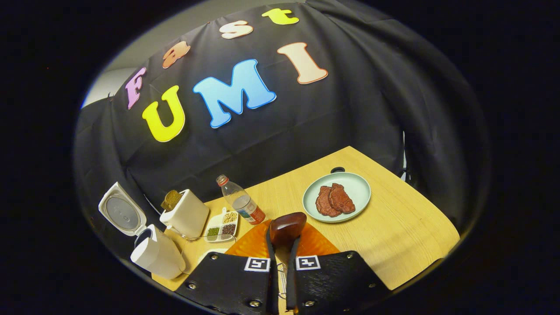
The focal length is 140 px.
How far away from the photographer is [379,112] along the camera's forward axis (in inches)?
21.22

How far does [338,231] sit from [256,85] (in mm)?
640

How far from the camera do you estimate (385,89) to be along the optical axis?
469 millimetres

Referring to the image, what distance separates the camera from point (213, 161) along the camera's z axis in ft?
2.064

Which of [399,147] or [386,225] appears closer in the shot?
[386,225]

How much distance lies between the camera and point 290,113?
563mm

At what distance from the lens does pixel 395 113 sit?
0.511 meters

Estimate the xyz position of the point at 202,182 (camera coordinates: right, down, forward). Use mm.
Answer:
(-421, 137, 670)

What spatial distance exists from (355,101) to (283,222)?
674 mm

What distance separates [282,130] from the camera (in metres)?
0.592

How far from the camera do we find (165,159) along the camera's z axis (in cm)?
57.2

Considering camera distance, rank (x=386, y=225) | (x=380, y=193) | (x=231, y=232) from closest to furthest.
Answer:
1. (x=386, y=225)
2. (x=380, y=193)
3. (x=231, y=232)

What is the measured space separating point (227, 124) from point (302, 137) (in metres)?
0.340

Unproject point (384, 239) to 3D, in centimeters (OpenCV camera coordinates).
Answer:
(22.5, 19.3, 19.0)

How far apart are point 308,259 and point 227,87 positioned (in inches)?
25.58

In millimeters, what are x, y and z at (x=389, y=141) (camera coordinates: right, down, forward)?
(601, -120, 593)

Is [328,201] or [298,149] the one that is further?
[298,149]

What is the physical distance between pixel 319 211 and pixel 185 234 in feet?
1.550

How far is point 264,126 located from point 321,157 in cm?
31.8

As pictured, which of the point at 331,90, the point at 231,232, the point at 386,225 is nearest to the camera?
the point at 386,225

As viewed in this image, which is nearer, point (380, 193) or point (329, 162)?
point (380, 193)

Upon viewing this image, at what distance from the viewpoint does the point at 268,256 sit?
0.237ft

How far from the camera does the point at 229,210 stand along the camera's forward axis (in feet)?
1.703
